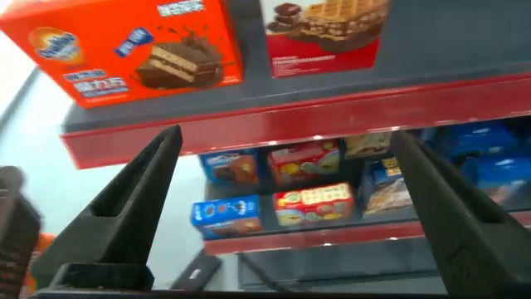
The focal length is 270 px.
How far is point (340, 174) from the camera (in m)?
0.606
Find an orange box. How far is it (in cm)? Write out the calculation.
Pixel: (142, 50)
Opposite edges: (26, 53), (239, 53)
Apparent size = 239 - 26 = 213 px
Real size ≈ 17.3 cm
Distance = focal length × real size / apparent size = 270 × 17.3 / 213 = 21.9 cm
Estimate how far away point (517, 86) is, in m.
0.234
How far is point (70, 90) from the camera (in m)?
0.252
